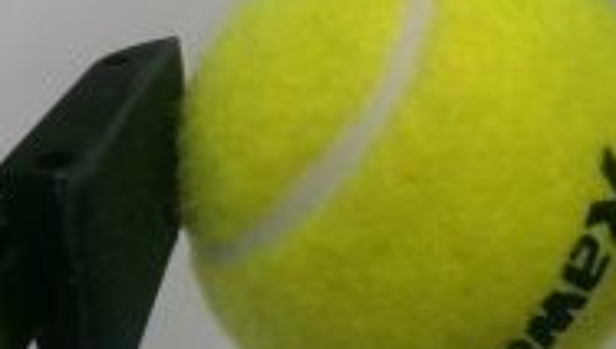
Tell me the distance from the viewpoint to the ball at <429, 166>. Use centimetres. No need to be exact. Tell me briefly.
Somewhere near 8 cm.
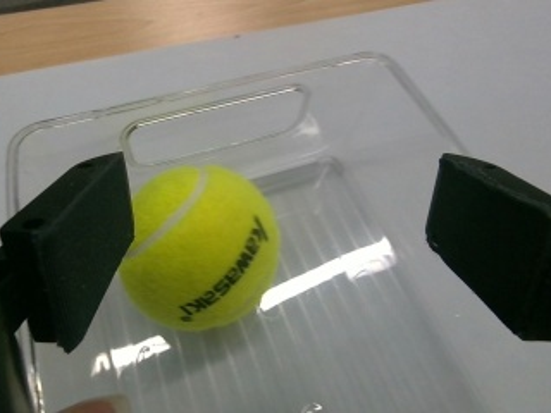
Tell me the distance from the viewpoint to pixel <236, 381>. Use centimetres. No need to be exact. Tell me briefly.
Somewhere near 15 cm.
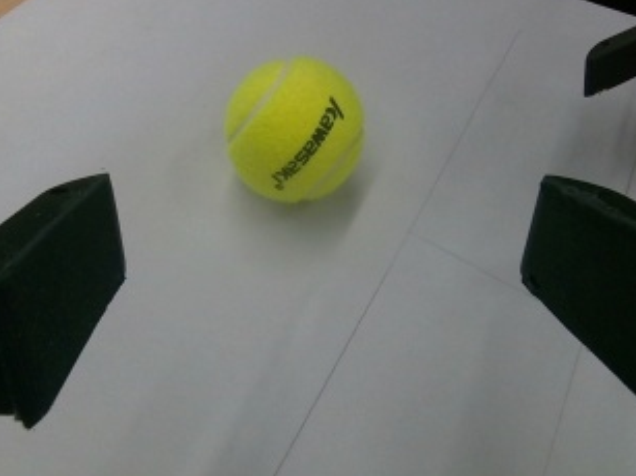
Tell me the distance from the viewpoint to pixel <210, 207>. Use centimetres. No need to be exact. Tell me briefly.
Somewhere near 23 cm.
